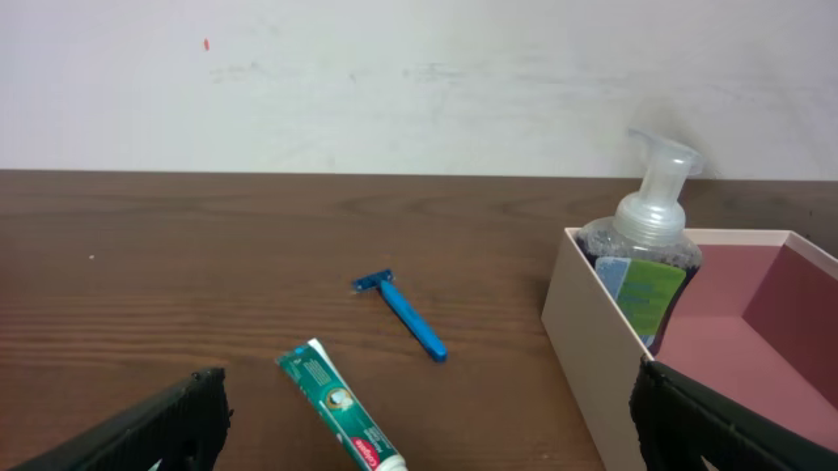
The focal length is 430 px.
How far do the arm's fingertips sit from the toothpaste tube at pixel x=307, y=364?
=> 0.226 m
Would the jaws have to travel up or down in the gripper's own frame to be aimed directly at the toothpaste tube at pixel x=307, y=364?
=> down
